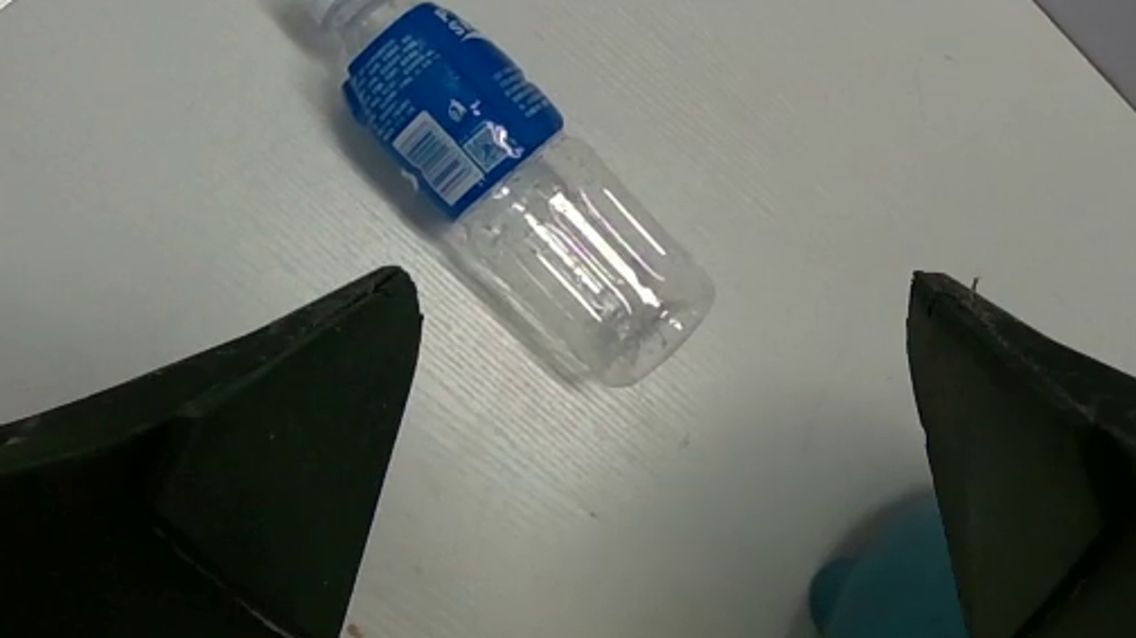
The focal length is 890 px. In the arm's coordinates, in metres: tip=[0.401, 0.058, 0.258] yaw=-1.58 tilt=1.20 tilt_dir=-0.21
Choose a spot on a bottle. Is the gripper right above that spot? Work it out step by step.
Bottle: pixel (575, 262)
Spot straight below the gripper: (410, 372)
Offset right in the picture ≈ 0.068 m
Offset up in the picture ≈ 0.051 m
Picture right, in the arm's axes = (cos(yaw), sin(yaw)) = (cos(-1.58), sin(-1.58)) = (-0.009, -1.000)
Picture up, in the arm's axes = (-sin(yaw), cos(yaw)) = (1.000, -0.009)
Move = offset right * picture right + offset up * picture up = 0.068 * (-0.009, -1.000) + 0.051 * (1.000, -0.009) = (0.050, -0.068) m
Goal = tip + move = (0.401, 0.058) + (0.050, -0.068) = (0.451, -0.010) m
Distance to move = sqrt(0.050^2 + (-0.068)^2) = 0.084 m
Lined up (within 0.02 m)? 0.084 >= 0.02, so no
